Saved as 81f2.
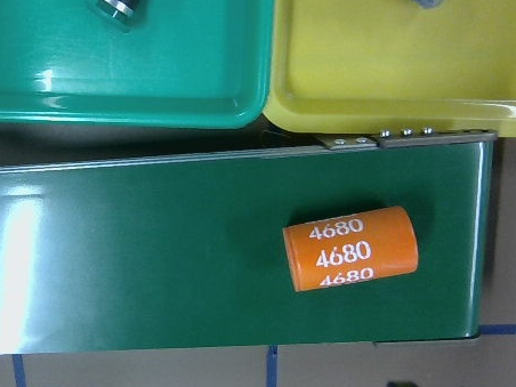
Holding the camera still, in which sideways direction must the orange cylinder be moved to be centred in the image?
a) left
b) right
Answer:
a
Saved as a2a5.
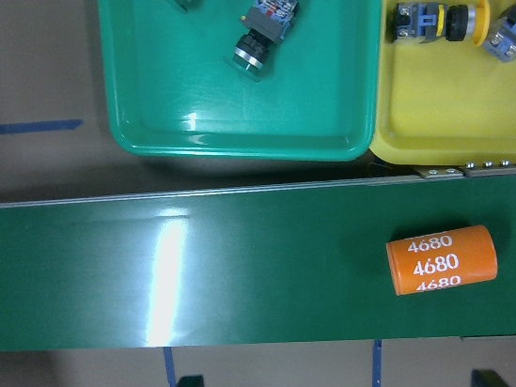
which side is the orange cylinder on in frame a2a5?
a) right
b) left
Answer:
a
